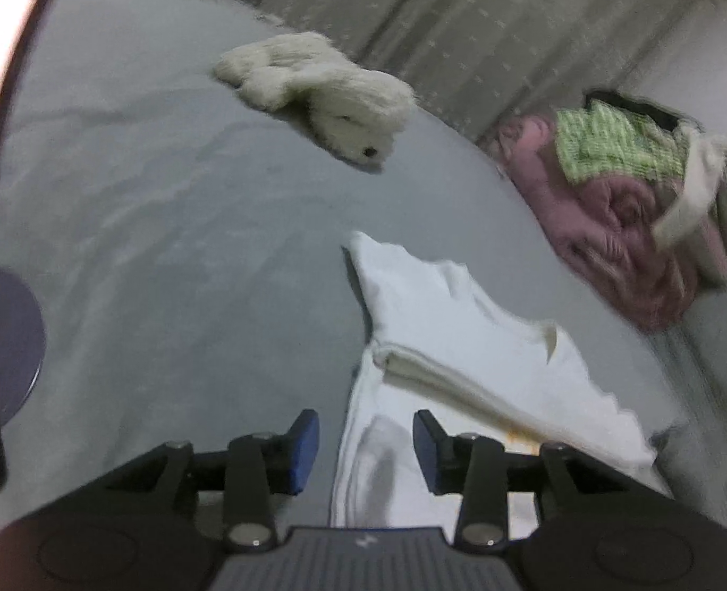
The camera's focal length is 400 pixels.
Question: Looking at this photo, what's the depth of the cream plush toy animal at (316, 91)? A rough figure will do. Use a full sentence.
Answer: Relative to the camera, the cream plush toy animal at (316, 91) sits at a depth of 42 cm.

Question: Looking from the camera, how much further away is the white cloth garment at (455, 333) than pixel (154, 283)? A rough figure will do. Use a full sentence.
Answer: Along the optical axis, the white cloth garment at (455, 333) is offset behind pixel (154, 283) by 10 cm.

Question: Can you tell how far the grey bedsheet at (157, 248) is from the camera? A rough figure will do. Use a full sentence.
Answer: The distance between the camera and the grey bedsheet at (157, 248) comes out to 20 cm.

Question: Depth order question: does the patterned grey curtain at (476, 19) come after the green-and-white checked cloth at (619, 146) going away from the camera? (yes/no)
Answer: Yes

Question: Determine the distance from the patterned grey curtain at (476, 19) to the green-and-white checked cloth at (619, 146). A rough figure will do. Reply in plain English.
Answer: Straight-line distance, the patterned grey curtain at (476, 19) to the green-and-white checked cloth at (619, 146): 149 cm.

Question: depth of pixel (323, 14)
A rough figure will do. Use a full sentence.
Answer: From the lens, pixel (323, 14) is about 186 cm away.

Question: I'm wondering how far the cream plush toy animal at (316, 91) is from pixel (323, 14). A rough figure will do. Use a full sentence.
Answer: As the crow flies, pixel (323, 14) to the cream plush toy animal at (316, 91) is 201 cm.

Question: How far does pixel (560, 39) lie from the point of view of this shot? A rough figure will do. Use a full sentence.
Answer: The range from the camera to pixel (560, 39) is 176 cm.

